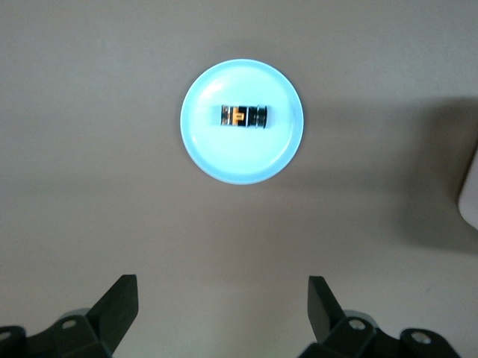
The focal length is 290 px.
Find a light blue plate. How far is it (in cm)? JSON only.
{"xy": [236, 154], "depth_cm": 46.5}
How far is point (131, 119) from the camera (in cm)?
45.9
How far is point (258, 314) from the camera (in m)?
0.560
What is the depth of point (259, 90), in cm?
43.4
